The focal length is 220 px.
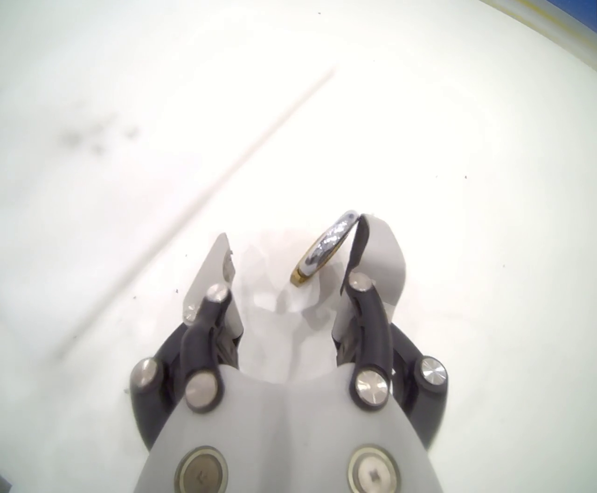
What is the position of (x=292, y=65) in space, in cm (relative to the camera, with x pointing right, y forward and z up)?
(-0.1, 19.2, 15.0)

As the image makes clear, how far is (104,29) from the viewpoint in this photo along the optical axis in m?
0.190

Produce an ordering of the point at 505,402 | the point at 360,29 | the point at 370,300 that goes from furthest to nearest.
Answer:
the point at 360,29, the point at 505,402, the point at 370,300

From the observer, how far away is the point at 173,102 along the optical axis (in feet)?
0.569

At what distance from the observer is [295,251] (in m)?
0.153

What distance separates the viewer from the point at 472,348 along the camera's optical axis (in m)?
0.145

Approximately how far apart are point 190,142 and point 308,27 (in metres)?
0.163

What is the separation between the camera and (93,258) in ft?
0.465

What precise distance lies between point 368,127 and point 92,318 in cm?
23.9

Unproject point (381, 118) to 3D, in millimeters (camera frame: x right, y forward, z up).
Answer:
(73, 184, 99)

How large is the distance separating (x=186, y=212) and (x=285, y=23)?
20.5 cm

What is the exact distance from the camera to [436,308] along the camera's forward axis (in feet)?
0.493

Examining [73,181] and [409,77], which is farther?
[409,77]

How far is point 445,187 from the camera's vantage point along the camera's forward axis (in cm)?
17.3

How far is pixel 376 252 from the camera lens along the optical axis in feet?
0.265

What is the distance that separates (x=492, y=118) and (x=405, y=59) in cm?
9.8

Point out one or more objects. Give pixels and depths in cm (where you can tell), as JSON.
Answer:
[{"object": "lock", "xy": [326, 245]}, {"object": "bench", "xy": [140, 116], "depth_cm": 16.8}]

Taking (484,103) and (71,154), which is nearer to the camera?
(71,154)
